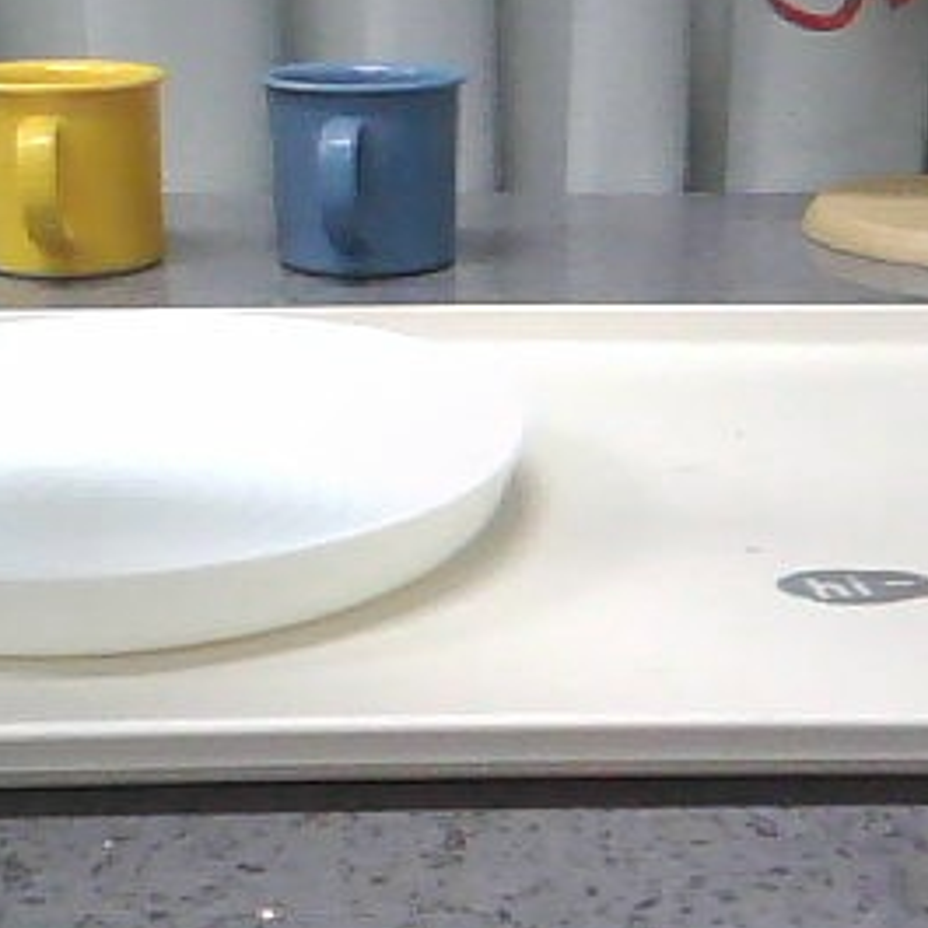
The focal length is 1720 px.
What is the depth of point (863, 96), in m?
0.758
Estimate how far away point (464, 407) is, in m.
0.423
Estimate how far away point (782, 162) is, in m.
0.780
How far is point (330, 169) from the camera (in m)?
0.578
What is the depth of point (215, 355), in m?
0.463
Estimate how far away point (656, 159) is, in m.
0.769
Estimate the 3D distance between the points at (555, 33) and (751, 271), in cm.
14.3
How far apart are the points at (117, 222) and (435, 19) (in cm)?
21.3
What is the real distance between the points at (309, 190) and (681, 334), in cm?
17.0
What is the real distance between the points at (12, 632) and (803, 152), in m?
0.566
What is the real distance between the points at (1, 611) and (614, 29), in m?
0.531
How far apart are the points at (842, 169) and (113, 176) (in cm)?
33.7
